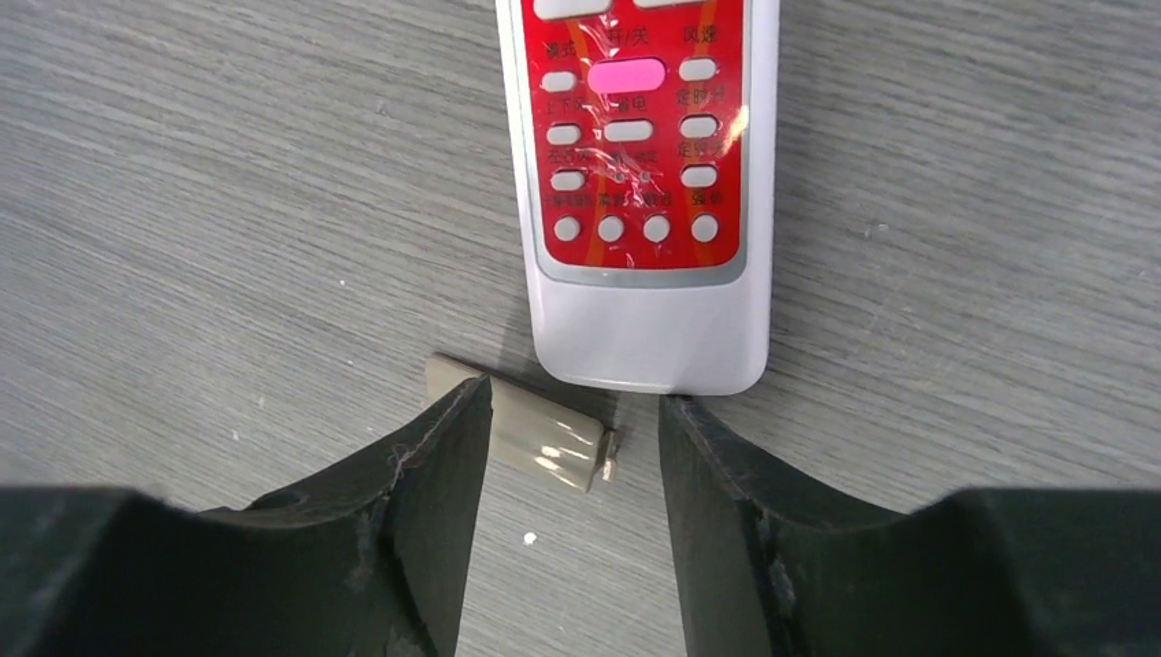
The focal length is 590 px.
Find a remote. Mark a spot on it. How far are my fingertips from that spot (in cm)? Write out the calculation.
Where the fingertips would meet: pixel (571, 397), depth ≈ 14.9 cm
Remote: pixel (638, 75), depth ≈ 11.0 cm
Ahead = object depth - fingertip depth = 11.0 - 14.9 = -3.9 cm
Right of the fingertips ≈ 1.3 cm
Down from the fingertips ≈ -6.4 cm
Distance = √(ahead² + right² + down²) = √((-3.9)² + 1.3² + (-6.4)²) = 7.6 cm
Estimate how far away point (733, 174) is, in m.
0.112
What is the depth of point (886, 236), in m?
0.123
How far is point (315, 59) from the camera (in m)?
0.148
